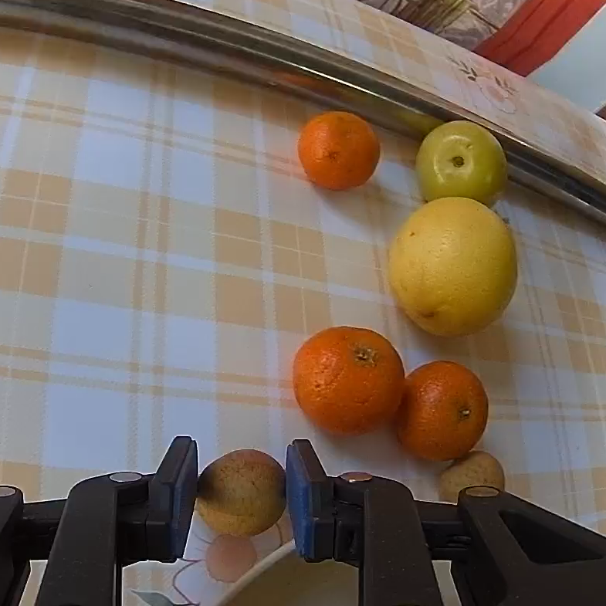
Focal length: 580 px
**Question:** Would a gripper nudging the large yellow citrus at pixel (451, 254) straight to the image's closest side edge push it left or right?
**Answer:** right

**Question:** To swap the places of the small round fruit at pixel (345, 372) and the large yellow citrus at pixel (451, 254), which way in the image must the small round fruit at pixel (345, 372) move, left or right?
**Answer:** right

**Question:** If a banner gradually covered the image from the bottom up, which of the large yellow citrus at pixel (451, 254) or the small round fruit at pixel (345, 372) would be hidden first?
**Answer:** the small round fruit

